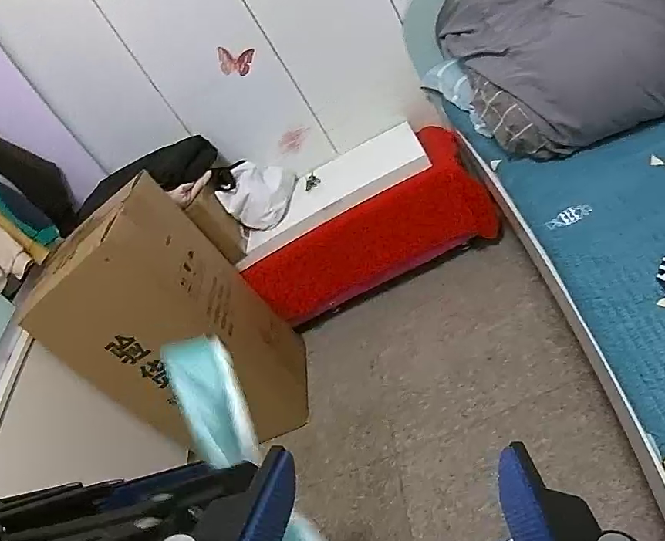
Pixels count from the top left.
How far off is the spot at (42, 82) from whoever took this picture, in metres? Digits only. 1.383
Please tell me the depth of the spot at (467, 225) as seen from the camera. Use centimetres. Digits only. 146.0
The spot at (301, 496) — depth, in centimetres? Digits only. 125.0
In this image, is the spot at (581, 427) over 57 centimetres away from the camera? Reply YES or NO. YES.
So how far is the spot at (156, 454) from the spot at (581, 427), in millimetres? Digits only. 1261
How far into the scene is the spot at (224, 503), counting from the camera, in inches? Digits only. 3.6
